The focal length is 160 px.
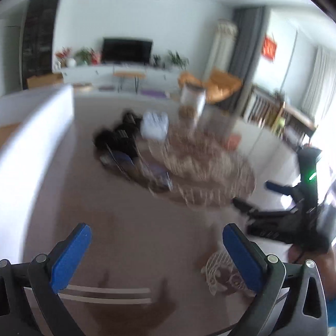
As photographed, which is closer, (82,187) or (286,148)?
(82,187)

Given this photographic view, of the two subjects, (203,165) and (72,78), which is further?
(72,78)

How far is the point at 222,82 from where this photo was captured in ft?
6.72

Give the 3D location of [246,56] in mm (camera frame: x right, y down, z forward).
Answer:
(1296, -1802, 1863)

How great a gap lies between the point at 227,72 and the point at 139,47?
155.6cm

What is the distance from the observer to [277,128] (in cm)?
196.5

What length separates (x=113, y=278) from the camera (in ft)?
0.45

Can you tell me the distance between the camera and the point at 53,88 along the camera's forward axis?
0.29 m

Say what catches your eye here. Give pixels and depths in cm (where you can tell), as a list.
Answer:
- brown desk [133, 232]: 19.0 cm
- white box wall [17, 154]

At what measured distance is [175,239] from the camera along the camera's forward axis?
0.20m

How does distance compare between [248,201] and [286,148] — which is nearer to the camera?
[248,201]

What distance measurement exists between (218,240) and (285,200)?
10.44 inches

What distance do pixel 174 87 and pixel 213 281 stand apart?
2.88 m

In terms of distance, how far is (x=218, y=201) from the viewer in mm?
268

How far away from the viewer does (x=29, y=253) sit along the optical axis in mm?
119

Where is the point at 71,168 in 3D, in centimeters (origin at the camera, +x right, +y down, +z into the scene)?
(-16.9, -0.1, 24.3)

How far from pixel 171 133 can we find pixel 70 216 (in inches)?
12.48

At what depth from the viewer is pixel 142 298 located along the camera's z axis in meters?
0.13
